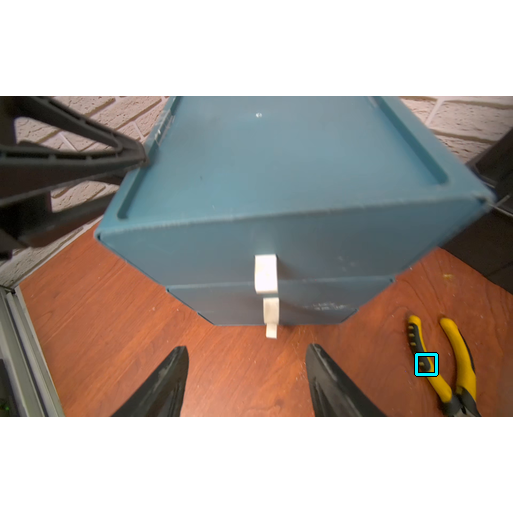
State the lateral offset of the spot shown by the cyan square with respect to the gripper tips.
right 0.208 meters

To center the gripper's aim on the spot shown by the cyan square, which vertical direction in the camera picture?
down

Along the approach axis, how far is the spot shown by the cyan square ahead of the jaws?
around 0.075 meters

